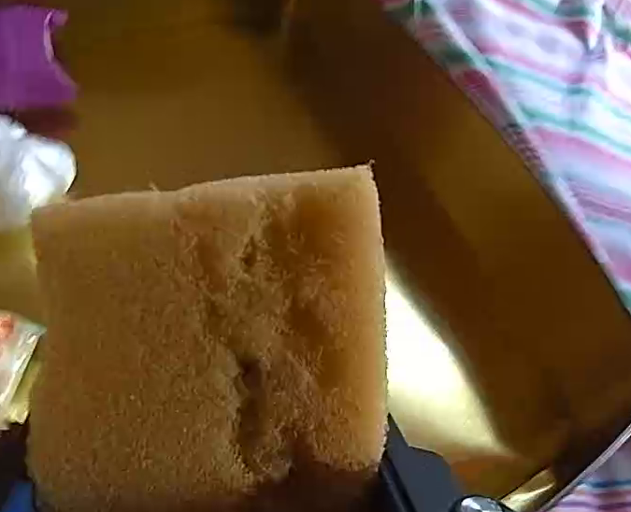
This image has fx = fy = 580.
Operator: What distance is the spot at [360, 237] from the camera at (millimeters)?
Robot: ~91 millimeters
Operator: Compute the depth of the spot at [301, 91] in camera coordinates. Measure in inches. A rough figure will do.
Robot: ~11 inches
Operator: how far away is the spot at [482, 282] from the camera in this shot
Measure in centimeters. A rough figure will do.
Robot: ~24 centimeters
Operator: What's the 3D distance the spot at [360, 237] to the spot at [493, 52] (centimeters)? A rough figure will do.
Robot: ~34 centimeters
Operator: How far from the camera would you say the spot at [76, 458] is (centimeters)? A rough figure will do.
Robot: ~8 centimeters
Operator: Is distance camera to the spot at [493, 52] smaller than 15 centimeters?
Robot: No
